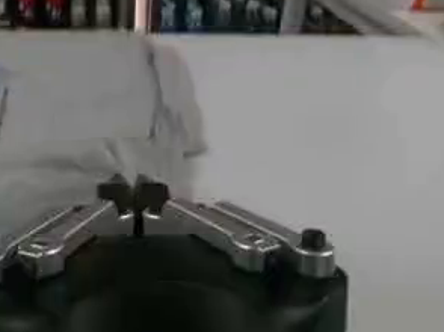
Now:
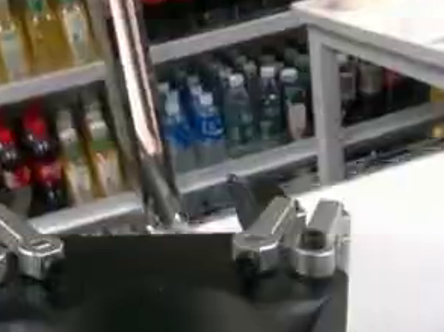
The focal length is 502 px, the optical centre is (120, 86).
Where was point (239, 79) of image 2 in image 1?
[227, 4]
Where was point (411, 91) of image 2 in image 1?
hidden
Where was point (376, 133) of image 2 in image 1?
hidden
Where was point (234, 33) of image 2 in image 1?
out of view
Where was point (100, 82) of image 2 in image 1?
out of view
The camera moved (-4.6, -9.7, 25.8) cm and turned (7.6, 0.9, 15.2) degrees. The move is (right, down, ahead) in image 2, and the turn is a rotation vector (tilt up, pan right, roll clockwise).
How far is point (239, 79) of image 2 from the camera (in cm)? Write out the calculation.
In image 1: (227, 4)
Lens distortion: small
Corrected for the turn = (227, 4) rotated by (-7.6, -0.9, -15.2) degrees = (201, 47)
Shift in x = 201 - 239 = -38 px
Pixels from centre = 201 - 120 = 81 px
Depth = (focal length * move right - pixels from centre * move ahead) / shift = (502 * (-4.6) - 81 * 25.8) / (-38) = (-2309.2 - 2089.8) / (-38) = -4399 / (-38) = 115.8 cm
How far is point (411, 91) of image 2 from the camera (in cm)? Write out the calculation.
In image 1: hidden, so can't triangulate
Depth by eye ≈ 127.9 cm
